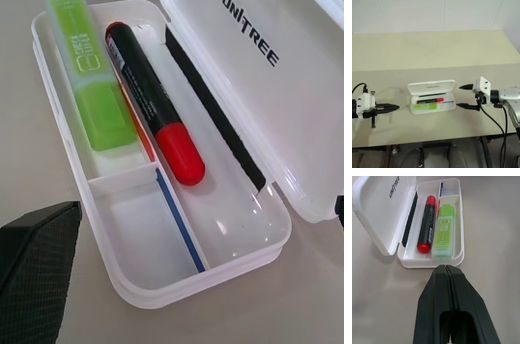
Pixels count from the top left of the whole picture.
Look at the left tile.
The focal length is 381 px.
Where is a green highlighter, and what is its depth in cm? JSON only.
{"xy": [91, 83], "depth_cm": 22.2}
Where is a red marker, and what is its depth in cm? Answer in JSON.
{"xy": [153, 98], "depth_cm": 22.1}
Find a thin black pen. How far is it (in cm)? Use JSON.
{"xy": [215, 106], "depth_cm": 22.6}
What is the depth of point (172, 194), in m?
0.188
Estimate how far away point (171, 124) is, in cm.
21.1
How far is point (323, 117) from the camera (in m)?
0.159
